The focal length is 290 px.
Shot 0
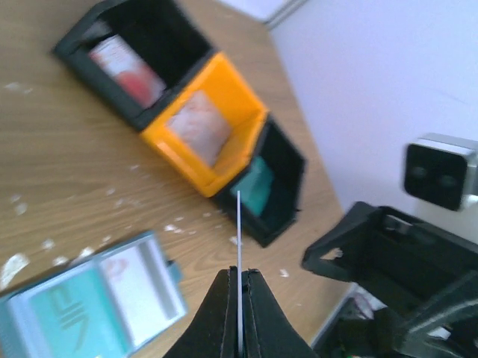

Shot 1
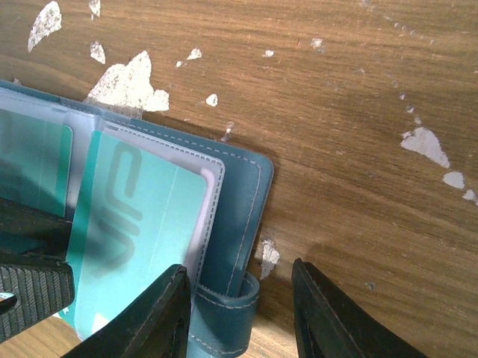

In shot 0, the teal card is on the left.
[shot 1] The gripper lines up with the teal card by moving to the left.
